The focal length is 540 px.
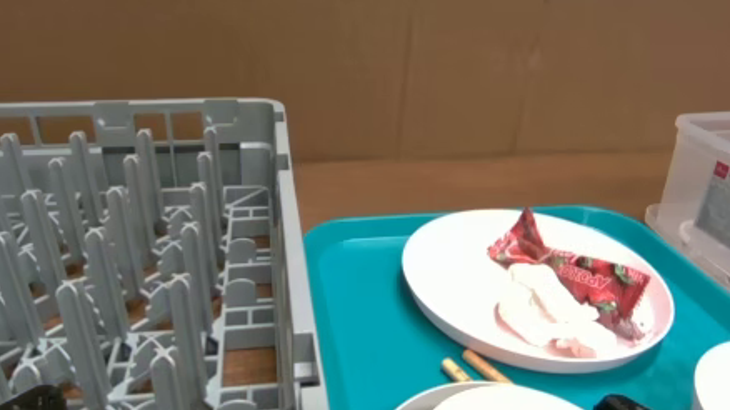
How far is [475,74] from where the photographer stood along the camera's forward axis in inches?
23.88

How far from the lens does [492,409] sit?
195mm

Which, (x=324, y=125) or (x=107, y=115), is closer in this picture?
(x=107, y=115)

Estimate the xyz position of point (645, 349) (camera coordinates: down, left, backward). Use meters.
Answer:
(0.088, -0.170, -0.334)

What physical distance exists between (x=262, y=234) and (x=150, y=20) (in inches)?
9.71

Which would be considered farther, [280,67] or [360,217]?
[280,67]

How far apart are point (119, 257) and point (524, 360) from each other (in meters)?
0.271

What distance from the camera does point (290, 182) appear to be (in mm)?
331

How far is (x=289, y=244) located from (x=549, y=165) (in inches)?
17.73

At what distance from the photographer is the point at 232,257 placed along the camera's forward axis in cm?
40.6

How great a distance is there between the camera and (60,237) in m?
0.417

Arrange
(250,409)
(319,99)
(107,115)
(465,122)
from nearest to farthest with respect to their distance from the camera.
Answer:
(250,409)
(107,115)
(319,99)
(465,122)

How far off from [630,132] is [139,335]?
2.006ft

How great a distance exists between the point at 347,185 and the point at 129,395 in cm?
32.9

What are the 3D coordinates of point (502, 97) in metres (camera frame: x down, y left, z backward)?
(-0.121, -0.154, -0.626)

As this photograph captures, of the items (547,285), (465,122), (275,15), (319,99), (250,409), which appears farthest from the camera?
(465,122)

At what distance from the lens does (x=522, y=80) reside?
622 mm

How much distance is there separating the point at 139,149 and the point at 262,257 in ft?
0.509

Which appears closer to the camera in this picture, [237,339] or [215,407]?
[215,407]

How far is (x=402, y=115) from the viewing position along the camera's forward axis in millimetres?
614

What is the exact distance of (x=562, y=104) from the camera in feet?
2.119

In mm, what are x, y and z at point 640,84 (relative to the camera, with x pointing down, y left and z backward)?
(-140, -320, -653)

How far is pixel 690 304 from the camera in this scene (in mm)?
411
